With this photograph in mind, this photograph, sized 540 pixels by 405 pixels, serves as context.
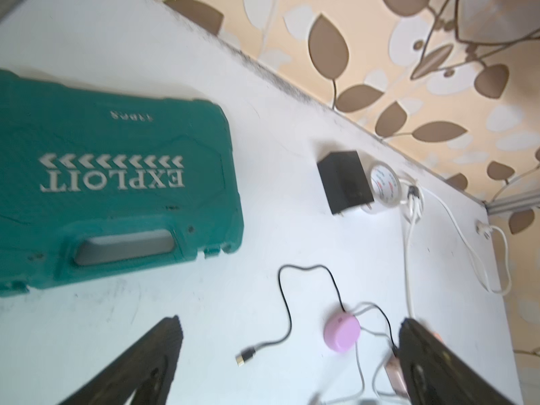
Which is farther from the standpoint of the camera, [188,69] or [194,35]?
[194,35]

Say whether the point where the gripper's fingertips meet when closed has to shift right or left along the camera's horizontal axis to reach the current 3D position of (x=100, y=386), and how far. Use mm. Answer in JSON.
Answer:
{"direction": "left", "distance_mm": 54}

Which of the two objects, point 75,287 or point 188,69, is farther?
point 188,69

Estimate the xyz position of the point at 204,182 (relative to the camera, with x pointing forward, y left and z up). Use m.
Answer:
(0.285, 0.079, 0.023)

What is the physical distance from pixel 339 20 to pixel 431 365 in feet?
1.52

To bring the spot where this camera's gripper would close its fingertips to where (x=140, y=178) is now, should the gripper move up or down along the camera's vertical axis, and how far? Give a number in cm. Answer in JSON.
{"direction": "up", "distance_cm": 7.4}

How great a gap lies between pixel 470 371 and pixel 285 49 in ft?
1.65

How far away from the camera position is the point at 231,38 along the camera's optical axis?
0.44 metres

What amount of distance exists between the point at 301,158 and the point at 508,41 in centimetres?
38.0

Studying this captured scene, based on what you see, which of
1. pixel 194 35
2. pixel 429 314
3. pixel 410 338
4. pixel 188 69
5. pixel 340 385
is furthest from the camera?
pixel 429 314

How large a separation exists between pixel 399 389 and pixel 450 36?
1.839ft

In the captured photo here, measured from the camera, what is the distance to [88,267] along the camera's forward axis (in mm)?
234

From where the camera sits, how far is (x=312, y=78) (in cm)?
47.5

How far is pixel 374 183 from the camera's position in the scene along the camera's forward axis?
0.48 metres

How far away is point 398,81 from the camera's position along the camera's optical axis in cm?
43.7

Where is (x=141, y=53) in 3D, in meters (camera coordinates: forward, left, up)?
(0.355, 0.190, 0.209)

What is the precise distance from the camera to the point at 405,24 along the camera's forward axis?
0.36m

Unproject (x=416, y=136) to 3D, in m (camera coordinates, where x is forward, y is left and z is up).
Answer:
(0.541, -0.373, 0.157)

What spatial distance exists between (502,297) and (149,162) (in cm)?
89.0

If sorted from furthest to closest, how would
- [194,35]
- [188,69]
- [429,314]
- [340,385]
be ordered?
[429,314] → [194,35] → [188,69] → [340,385]

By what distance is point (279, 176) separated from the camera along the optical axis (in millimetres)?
393

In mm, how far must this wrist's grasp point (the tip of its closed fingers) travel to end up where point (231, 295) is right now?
231

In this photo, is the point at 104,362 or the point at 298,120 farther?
the point at 298,120

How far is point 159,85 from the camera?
35.2 centimetres

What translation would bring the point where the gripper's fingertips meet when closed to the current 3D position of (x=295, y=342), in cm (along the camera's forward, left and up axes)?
(22.8, -2.9, -13.7)

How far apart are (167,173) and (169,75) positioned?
0.18 m

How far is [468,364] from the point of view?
0.45 meters
